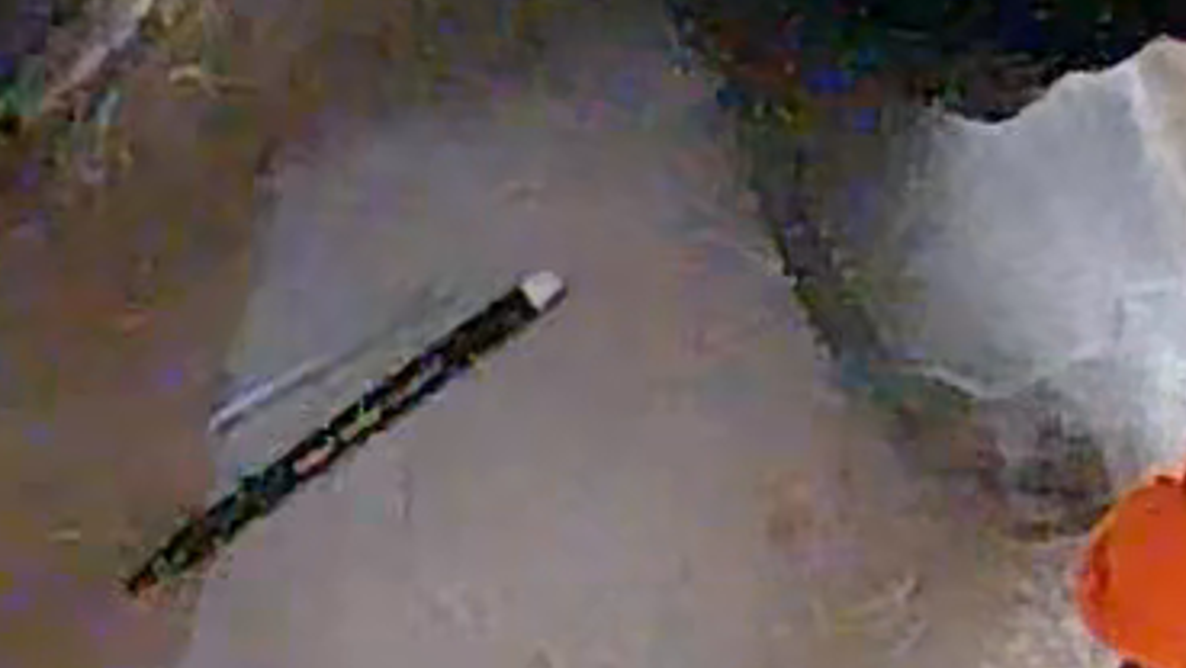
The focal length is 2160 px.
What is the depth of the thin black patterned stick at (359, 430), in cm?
58.1
